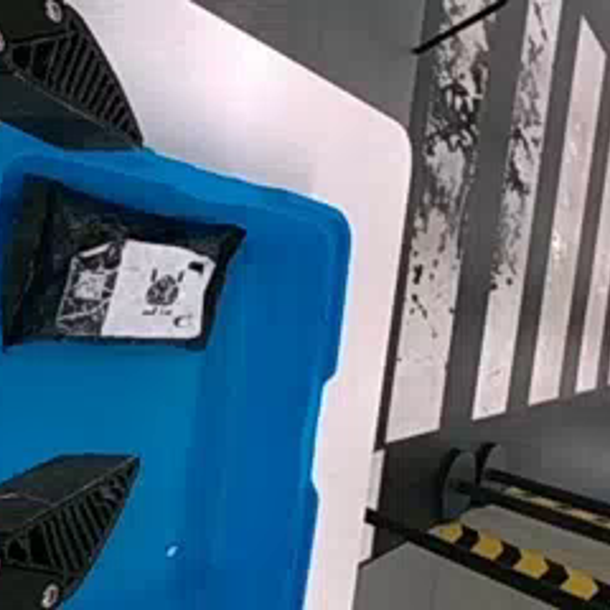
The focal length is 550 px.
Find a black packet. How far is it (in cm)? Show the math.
Pixel: (115, 270)
Endpoints: (5, 257), (214, 310)
Size in pixels = √((214 − 5)² + (310 − 257)²) = 216 px
Real size ≈ 12.4 cm
Distance = focal length × real size / size in pixels = 550 × 12.4 / 216 = 31.6 cm
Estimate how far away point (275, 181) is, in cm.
42.5
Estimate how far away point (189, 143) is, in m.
0.360
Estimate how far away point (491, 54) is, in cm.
230.3
